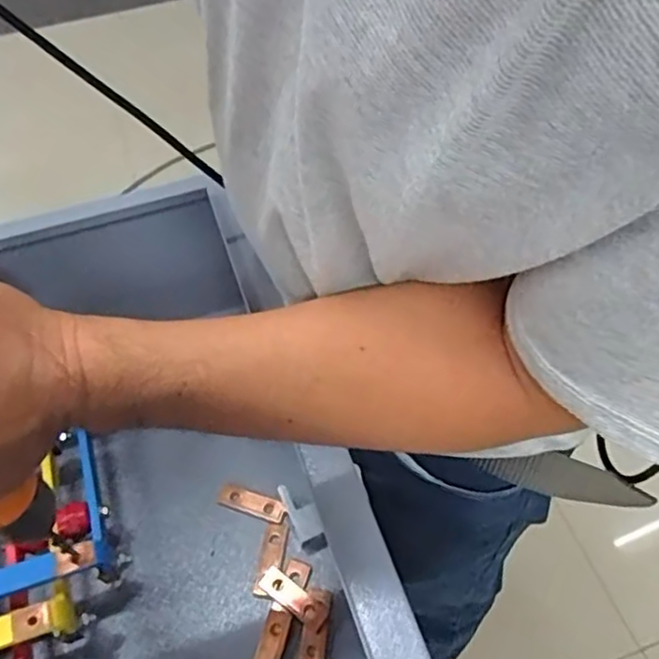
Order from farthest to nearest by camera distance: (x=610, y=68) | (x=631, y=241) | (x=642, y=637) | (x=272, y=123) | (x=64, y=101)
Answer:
(x=64, y=101)
(x=642, y=637)
(x=272, y=123)
(x=631, y=241)
(x=610, y=68)

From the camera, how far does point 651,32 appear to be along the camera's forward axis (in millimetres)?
147

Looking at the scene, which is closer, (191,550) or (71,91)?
(191,550)

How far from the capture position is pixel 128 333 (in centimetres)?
28.7

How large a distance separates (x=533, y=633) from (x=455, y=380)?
1.05 metres

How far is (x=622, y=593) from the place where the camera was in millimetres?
1181

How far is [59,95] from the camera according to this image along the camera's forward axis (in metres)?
2.00

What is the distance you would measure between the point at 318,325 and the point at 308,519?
31.2 centimetres

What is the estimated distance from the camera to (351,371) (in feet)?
0.97

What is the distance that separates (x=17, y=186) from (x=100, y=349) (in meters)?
1.88

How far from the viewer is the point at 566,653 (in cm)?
113.8

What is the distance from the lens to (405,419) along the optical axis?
11.73 inches

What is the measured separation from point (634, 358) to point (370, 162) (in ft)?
0.36

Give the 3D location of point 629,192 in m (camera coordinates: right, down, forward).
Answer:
(0.079, -0.036, 0.176)

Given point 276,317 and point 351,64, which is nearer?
point 351,64

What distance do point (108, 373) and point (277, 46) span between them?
0.491 feet

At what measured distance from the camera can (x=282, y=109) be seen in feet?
0.91

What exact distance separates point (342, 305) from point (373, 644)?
0.21 metres

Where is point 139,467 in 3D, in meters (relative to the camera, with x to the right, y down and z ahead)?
(-0.175, 0.127, 0.616)

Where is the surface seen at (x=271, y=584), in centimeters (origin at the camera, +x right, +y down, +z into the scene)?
(-4.7, 20.9, 54.7)

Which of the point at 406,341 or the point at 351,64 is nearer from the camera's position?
the point at 351,64

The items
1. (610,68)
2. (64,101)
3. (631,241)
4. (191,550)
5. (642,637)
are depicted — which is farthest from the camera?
(64,101)

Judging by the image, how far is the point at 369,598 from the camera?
402 mm
